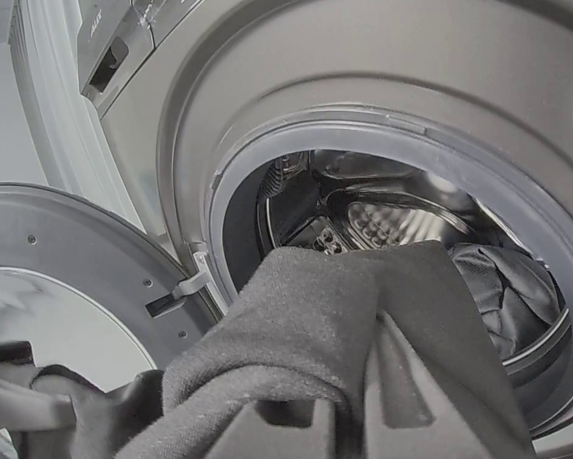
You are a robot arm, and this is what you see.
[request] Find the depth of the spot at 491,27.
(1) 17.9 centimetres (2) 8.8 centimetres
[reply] 2
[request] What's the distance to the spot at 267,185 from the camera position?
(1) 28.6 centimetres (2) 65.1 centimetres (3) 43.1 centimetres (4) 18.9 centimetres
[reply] 1
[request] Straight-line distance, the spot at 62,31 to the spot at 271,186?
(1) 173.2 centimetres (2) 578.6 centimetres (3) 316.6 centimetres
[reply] 1
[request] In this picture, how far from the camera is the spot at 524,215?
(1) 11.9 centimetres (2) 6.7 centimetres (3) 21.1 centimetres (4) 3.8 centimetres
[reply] 1
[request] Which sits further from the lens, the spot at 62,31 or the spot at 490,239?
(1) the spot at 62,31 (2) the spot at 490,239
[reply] 1
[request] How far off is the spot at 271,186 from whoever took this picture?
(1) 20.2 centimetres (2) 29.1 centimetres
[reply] 2
